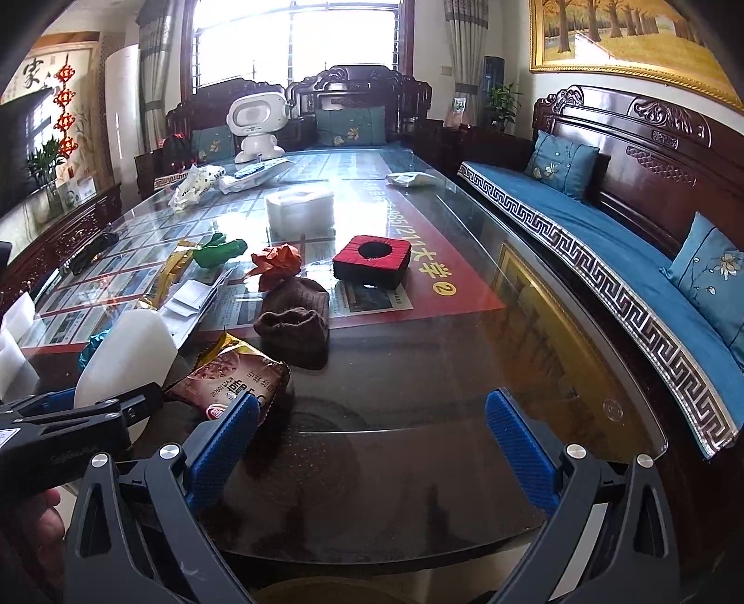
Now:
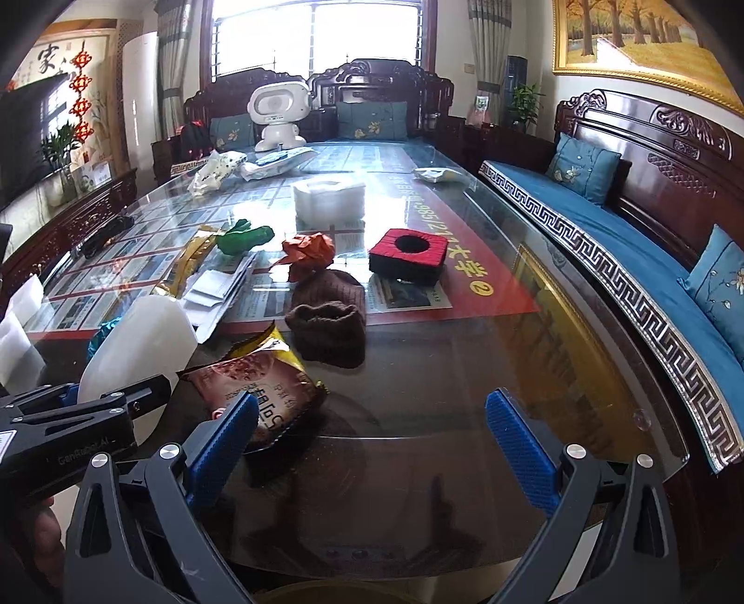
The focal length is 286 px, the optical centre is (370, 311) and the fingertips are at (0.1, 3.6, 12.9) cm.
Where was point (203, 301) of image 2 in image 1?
[181, 312]
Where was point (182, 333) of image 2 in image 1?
[164, 343]
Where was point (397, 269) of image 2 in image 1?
[360, 274]
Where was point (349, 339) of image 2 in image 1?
[311, 342]
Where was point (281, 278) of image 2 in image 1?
[253, 287]
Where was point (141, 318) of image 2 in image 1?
[127, 330]
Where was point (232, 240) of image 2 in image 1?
[208, 254]
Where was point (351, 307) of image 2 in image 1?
[311, 312]
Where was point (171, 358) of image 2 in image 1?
[155, 367]
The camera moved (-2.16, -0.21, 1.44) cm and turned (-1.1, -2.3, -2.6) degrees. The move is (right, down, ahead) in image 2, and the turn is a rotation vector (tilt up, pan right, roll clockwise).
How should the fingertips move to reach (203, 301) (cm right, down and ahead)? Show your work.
Match in image 1: (181, 312)
Lens distortion: too large to triangulate
Depth by eye ≈ 22.3 cm
Right of the camera ≈ -14.8 cm
Down from the camera ≈ -0.8 cm
From the fingertips = (right, down, depth) − fingertips = (-14.8, -0.8, 22.3) − (0.1, 3.6, 12.9) = (-14.9, -4.4, 9.4) cm
If I closed now, would that point be between the fingertips? no
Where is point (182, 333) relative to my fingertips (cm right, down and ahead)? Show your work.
Match in image 1: (164, 343)
Lens distortion: too large to triangulate
Depth by eye ≈ 16.3 cm
Right of the camera ≈ -12.7 cm
Down from the camera ≈ 1.5 cm
From the fingertips = (right, down, depth) − fingertips = (-12.7, 1.5, 16.3) − (0.1, 3.6, 12.9) = (-12.8, -2.1, 3.4) cm
If I closed now, would that point be between the fingertips? no
